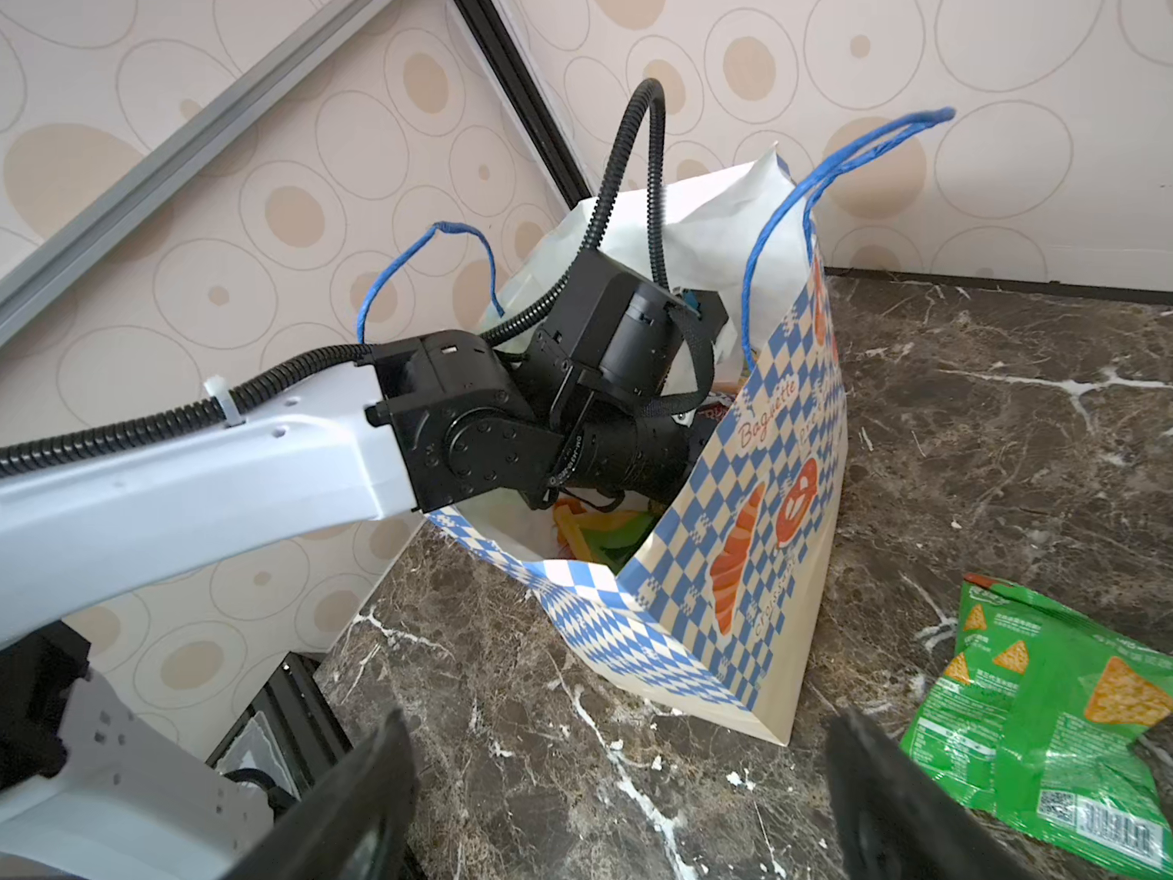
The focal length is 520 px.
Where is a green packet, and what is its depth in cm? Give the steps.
Pixel: (1048, 695)
Edges: (1028, 834), (1114, 633)
Size in the image = √((1114 − 1028)² + (834 − 633)²) = 219 px
True size ≈ 11.6 cm
Distance from the camera = focal length × true size ÷ size in the image = 520 × 11.6 ÷ 219 = 27.5 cm
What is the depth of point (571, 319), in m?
0.256
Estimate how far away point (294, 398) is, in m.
0.218
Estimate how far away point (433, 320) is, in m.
0.713
